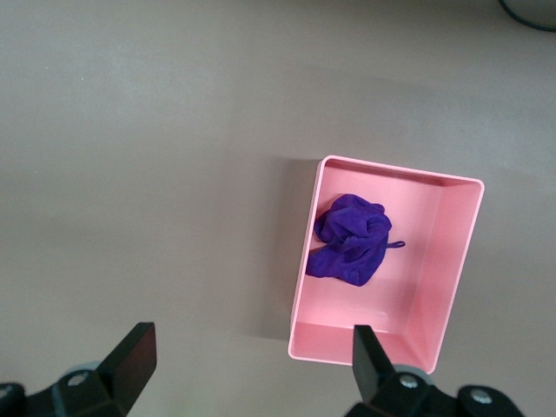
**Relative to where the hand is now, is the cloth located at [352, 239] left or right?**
Right.

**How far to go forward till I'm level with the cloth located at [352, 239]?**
About 37.5cm.

